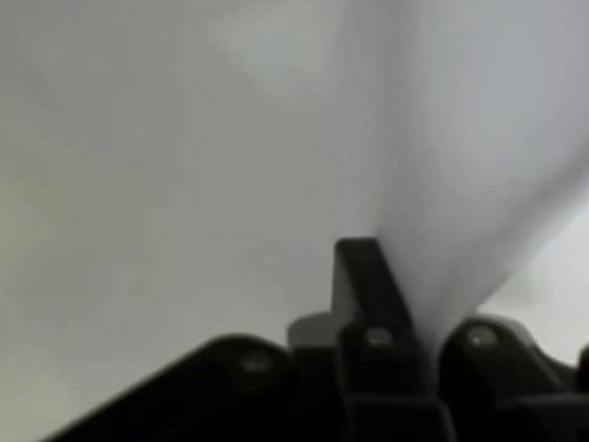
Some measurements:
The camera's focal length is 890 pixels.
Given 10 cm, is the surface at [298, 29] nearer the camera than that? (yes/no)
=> No.
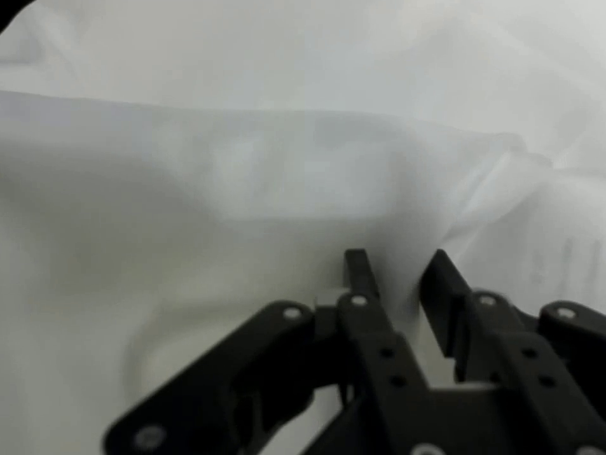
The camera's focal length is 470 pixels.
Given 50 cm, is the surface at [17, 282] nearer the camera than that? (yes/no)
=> Yes.
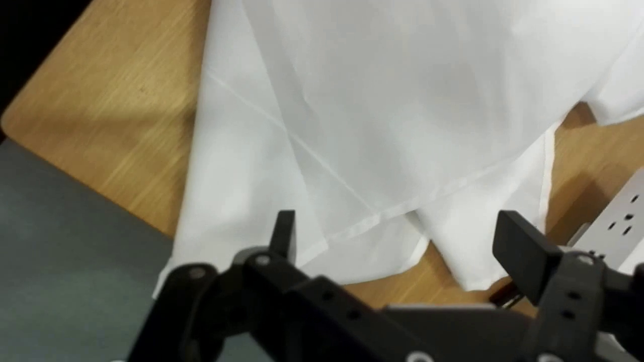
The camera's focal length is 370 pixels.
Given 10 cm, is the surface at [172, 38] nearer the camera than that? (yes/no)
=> No.
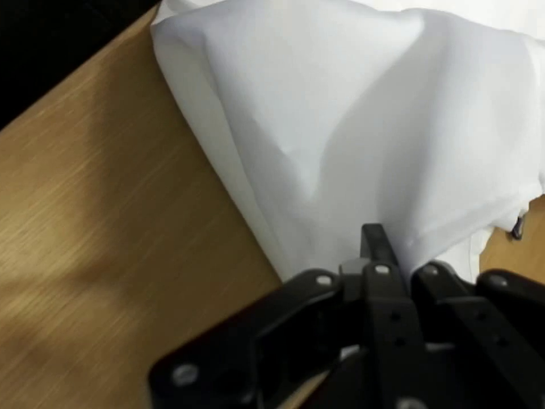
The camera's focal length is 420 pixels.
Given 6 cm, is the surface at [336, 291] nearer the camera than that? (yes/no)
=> No.
